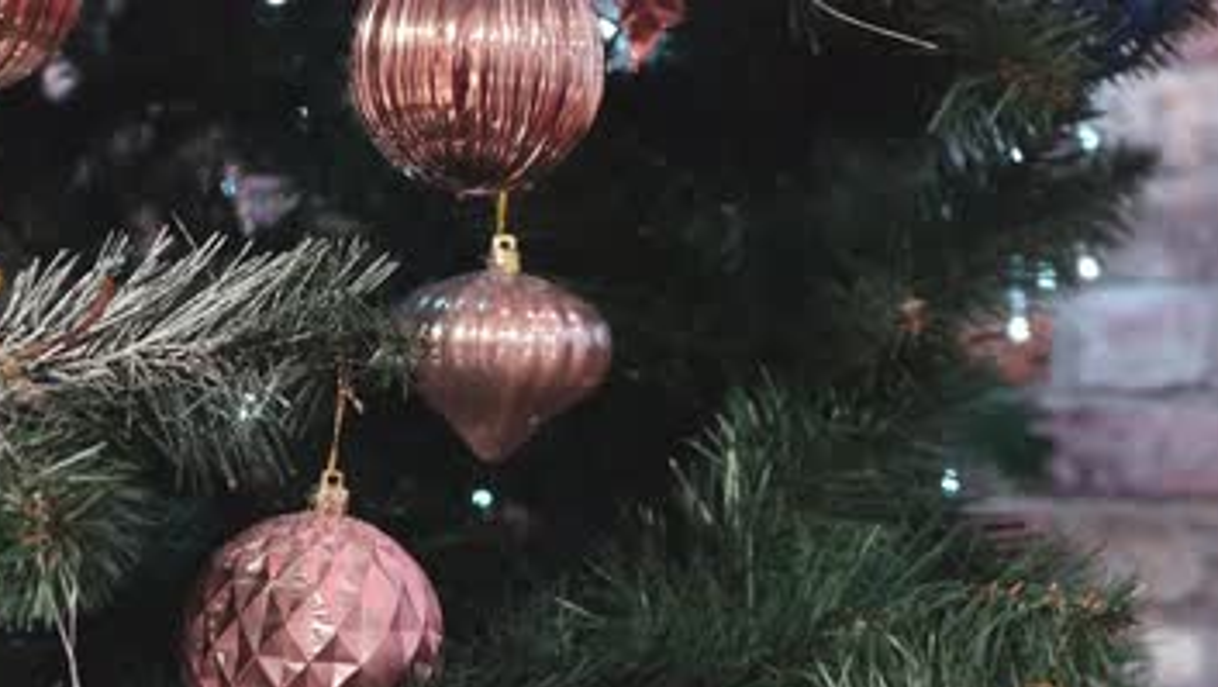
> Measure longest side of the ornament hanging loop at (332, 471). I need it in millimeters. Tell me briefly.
The actual length of the ornament hanging loop at (332, 471) is close to 39 millimetres.
